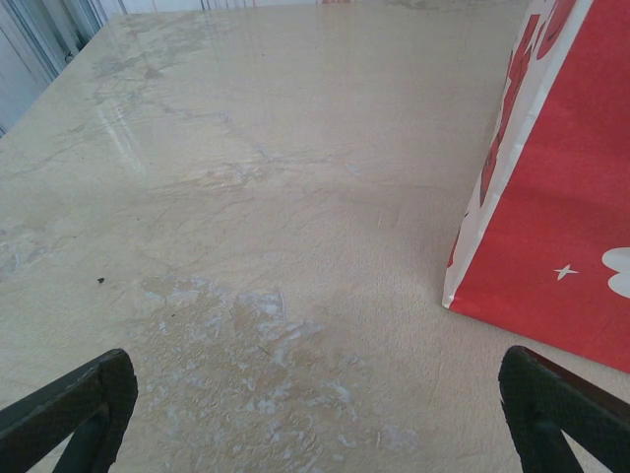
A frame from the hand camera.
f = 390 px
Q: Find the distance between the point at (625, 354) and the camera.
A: Approx. 0.140m
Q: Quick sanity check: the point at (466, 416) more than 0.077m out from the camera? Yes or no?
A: Yes
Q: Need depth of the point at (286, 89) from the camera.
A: Approx. 0.294m
